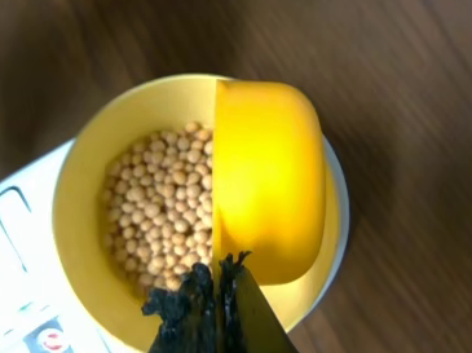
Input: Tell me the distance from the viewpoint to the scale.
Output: 22.0 centimeters
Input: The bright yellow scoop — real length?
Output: 6.0 centimeters
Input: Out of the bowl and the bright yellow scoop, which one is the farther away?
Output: the bowl
